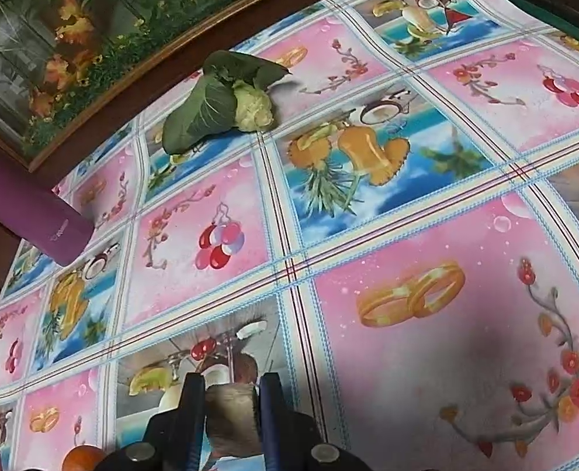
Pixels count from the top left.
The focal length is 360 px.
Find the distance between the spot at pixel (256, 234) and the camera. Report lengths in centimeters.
23.4 cm.
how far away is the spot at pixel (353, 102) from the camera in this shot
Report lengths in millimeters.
284 mm.
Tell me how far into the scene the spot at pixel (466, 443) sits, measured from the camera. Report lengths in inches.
4.3 in.
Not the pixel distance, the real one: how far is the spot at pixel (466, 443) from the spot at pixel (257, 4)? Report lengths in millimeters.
1147 mm.
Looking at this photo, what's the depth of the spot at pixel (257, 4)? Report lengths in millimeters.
936 mm.
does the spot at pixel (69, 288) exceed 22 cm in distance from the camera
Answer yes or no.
Yes.
